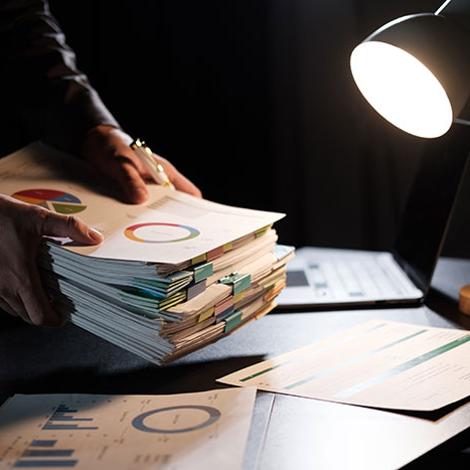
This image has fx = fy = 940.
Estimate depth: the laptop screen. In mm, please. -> 1082
